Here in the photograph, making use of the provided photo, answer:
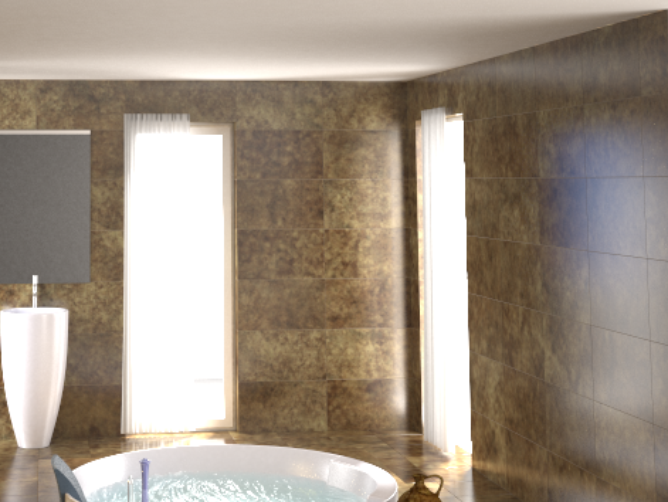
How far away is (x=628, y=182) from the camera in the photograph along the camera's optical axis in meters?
5.80

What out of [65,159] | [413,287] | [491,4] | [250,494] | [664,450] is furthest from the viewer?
[413,287]

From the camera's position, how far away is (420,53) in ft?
23.1

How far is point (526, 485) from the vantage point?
23.6 ft

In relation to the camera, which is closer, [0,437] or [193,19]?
[193,19]

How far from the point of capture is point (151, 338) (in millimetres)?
8690

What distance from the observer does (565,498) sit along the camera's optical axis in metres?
6.69

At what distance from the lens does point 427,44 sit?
660 centimetres

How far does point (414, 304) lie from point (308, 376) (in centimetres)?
92

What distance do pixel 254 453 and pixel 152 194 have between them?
82.8 inches

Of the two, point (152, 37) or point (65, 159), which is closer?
point (152, 37)

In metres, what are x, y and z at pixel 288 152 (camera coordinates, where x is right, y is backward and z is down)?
(-0.33, -8.90, -0.71)

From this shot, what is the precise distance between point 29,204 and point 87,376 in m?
1.26

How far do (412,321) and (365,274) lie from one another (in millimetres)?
476

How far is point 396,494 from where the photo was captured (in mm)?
6520

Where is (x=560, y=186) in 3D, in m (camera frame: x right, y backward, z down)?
(1.16, -6.52, -0.35)

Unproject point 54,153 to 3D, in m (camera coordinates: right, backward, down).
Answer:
(-1.96, -8.50, -0.67)

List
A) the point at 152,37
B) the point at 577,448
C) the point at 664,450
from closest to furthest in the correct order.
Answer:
the point at 664,450 → the point at 152,37 → the point at 577,448

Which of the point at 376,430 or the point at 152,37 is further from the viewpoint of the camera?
the point at 376,430

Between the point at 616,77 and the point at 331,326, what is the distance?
3.71 meters

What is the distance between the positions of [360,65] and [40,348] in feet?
9.24

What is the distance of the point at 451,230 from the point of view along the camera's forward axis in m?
8.93

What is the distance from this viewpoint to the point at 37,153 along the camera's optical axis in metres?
8.47
